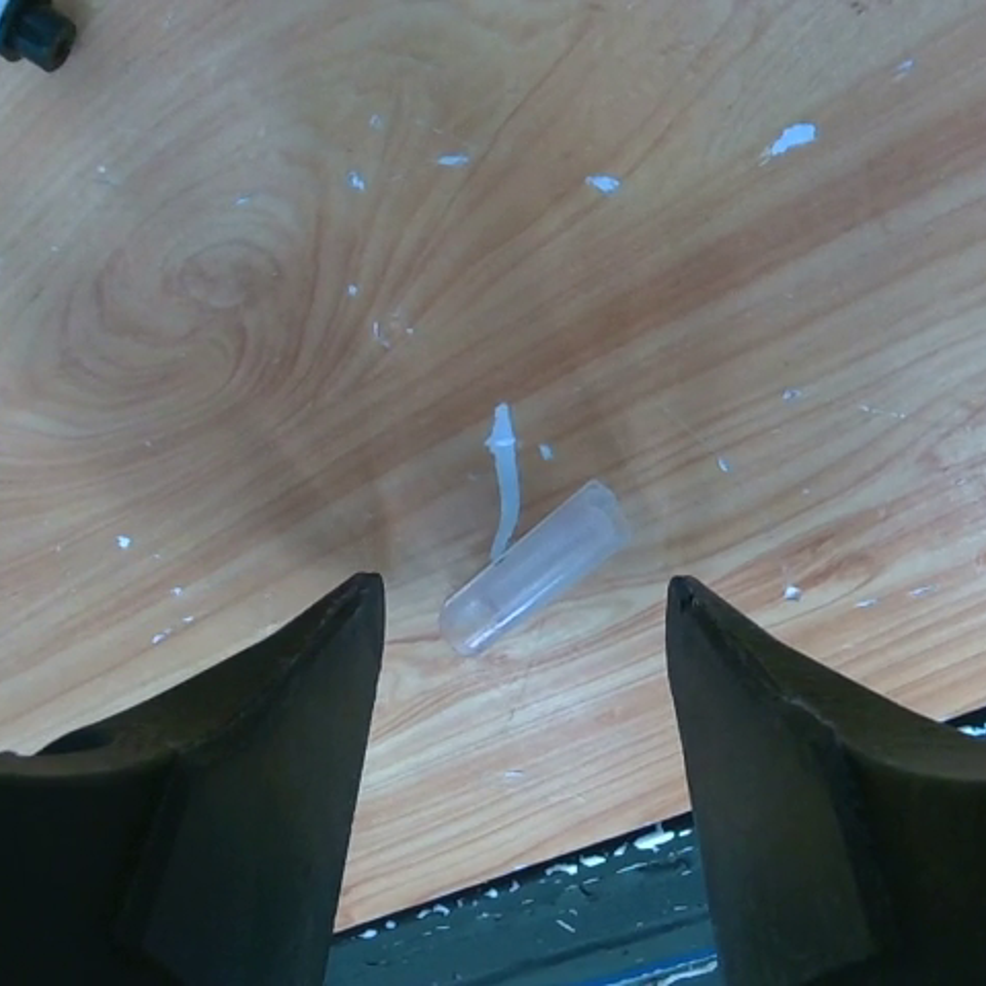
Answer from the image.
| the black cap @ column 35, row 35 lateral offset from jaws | 5.3cm left. |
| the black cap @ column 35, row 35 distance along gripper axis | 2.2cm. |
